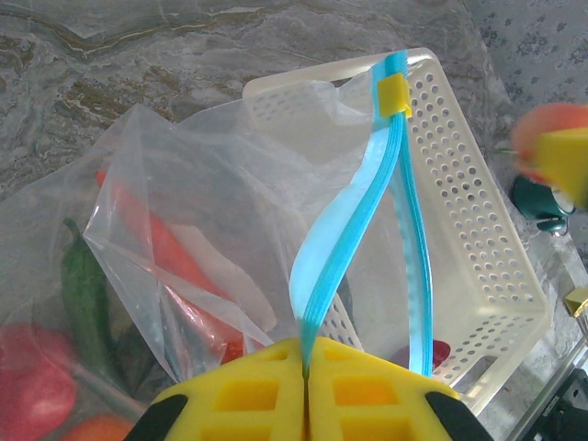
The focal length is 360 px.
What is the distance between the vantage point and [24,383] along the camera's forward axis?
22.0cm

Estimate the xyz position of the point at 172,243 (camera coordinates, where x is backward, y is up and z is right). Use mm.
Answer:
(-300, -19, -105)

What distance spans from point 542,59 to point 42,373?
31.89 inches

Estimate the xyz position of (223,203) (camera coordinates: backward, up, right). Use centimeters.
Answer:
(-33.7, 1.6, -7.0)

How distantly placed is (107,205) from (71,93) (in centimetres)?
9.9

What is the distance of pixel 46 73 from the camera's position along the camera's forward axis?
0.29 meters

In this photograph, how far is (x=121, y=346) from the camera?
0.27 metres

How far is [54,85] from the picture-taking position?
0.29m

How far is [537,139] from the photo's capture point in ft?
0.62

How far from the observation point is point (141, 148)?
1.024 feet

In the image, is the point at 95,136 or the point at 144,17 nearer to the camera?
the point at 95,136

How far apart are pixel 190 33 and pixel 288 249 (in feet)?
0.78

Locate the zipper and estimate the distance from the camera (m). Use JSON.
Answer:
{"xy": [354, 231], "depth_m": 0.086}

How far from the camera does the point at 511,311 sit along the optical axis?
1.465 feet

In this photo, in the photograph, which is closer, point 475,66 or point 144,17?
point 144,17

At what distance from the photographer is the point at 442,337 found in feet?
1.41

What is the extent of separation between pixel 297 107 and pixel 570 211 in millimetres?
448

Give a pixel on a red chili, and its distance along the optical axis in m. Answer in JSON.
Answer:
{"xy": [170, 262], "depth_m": 0.293}

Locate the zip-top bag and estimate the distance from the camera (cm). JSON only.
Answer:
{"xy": [203, 211], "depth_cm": 32.6}

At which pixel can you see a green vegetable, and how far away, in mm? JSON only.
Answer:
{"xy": [85, 292], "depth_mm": 269}
